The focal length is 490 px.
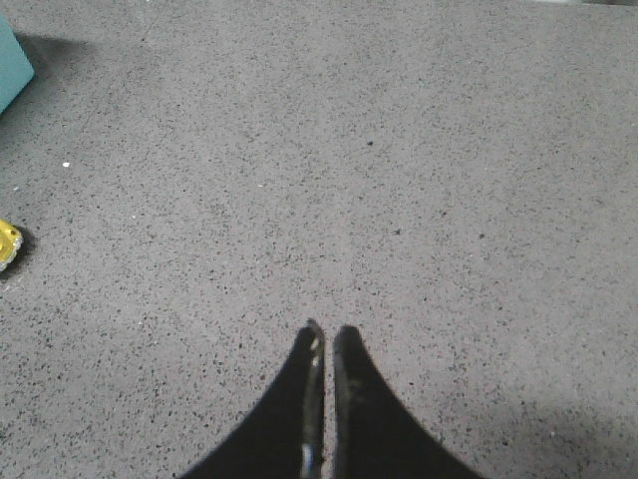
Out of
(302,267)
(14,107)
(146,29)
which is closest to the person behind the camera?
(302,267)

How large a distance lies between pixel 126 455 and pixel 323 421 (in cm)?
25.1

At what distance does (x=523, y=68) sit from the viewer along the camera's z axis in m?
0.446

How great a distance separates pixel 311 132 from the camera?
429 mm

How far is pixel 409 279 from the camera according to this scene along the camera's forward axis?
1.118ft

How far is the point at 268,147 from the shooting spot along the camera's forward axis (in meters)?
0.424

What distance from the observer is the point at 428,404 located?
295 mm

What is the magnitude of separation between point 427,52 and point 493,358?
300 millimetres

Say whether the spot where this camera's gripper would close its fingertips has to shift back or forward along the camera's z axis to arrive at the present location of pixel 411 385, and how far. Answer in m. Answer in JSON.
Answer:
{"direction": "forward", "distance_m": 0.184}

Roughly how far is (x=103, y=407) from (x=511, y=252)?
291 mm

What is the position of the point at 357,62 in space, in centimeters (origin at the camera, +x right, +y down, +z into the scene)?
(3.3, -16.1, 47.4)

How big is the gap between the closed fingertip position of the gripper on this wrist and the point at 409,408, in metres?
0.199

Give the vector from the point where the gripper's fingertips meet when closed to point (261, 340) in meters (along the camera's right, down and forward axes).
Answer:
(-0.042, 0.043, 0.210)

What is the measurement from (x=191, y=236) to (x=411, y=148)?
0.630 feet

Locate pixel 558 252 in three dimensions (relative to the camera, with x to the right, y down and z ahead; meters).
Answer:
(0.164, 0.017, 0.341)

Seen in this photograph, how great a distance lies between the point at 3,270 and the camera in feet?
1.244

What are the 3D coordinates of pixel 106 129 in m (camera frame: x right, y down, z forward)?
(-0.201, -0.092, 0.456)

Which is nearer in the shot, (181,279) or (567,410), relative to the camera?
(567,410)

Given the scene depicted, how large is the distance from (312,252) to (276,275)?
0.103 ft

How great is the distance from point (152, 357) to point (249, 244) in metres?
0.103

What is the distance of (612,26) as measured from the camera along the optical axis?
46.4 cm

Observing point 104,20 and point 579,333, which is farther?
point 104,20

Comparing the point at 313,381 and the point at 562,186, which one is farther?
the point at 562,186

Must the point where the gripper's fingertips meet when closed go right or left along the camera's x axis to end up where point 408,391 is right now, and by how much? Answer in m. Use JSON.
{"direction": "right", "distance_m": 0.052}

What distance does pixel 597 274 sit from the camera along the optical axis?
0.329m

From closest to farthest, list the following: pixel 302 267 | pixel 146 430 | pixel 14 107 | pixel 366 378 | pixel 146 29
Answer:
pixel 366 378
pixel 146 430
pixel 302 267
pixel 14 107
pixel 146 29

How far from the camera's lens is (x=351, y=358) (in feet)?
0.311
